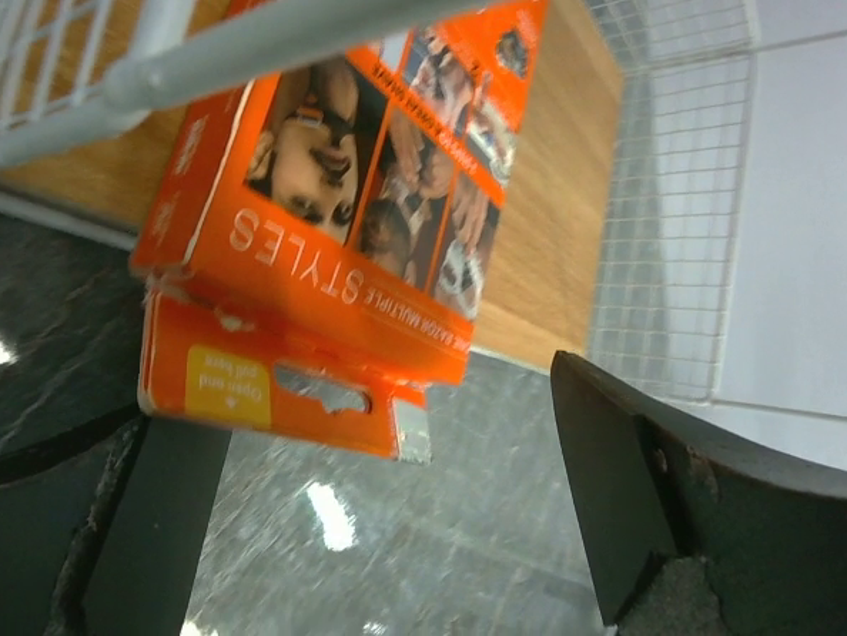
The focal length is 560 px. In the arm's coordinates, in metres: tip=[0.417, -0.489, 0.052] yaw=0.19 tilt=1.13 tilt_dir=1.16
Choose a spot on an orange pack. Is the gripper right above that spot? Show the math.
Orange pack: pixel (325, 211)
Going straight down, the gripper lands at: (393, 365)
Gap right in the image ~ -0.028 m
Gap up in the image ~ 0.039 m
Image right, in the arm's axes = (cos(yaw), sin(yaw)) = (cos(0.19), sin(0.19)) = (0.982, 0.189)
Image up, in the arm's axes = (-sin(yaw), cos(yaw)) = (-0.189, 0.982)
Move = gap right * image right + gap up * image up = -0.028 * (0.982, 0.189) + 0.039 * (-0.189, 0.982) = (-0.035, 0.033) m
Target = tip + move = (0.417, -0.489) + (-0.035, 0.033) = (0.382, -0.456) m
Distance to move = sqrt((-0.035)**2 + 0.033**2) = 0.048 m
Lined up (within 0.02 m)? 0.048 >= 0.02, so no
